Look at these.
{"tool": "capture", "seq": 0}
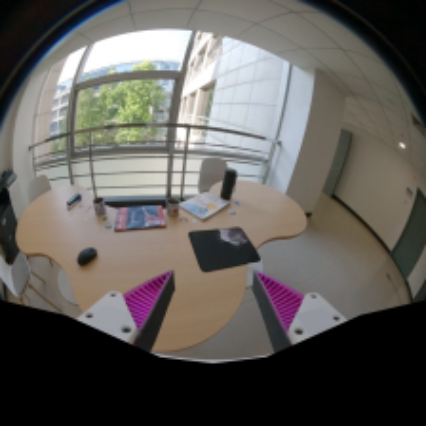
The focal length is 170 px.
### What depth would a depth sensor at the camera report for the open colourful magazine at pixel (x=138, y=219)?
0.83 m.

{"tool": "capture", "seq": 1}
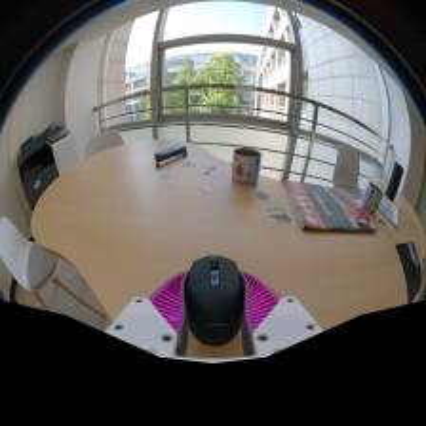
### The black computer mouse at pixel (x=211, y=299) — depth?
0.11 m.

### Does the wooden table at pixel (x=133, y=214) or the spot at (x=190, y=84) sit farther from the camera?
The spot at (x=190, y=84).

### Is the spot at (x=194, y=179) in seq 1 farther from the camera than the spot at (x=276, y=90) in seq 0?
No.

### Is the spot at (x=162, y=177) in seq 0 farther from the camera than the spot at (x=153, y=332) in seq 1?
Yes.

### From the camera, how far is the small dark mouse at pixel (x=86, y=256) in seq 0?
0.52 m.

